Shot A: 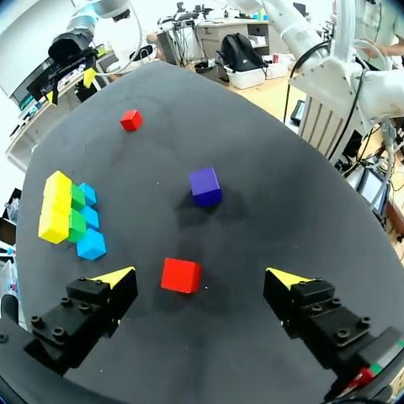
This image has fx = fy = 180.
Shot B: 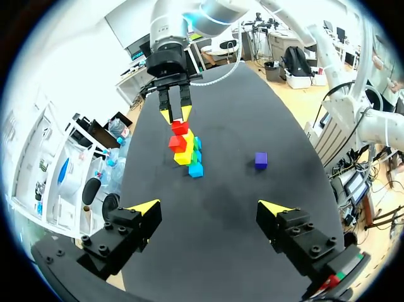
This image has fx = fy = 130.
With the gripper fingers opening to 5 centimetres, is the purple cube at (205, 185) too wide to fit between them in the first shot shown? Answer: no
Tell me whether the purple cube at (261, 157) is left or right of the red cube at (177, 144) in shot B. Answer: right
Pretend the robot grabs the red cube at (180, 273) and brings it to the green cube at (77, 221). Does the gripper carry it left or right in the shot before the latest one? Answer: left
